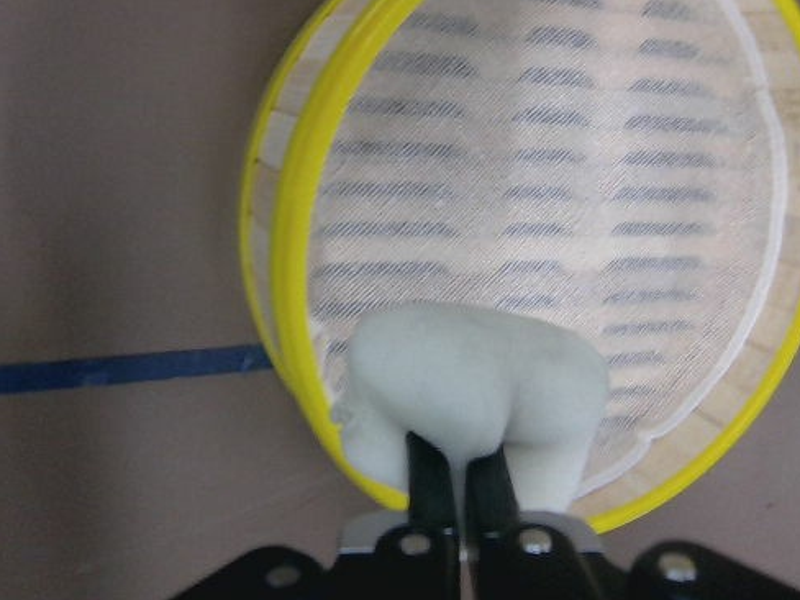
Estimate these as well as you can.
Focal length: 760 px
horizontal and vertical gripper correction for the bun at x=471, y=399 ... right by 0.3 centimeters, then up by 2.4 centimeters
distance from camera to the bun at x=471, y=399 ... 14.4 centimeters
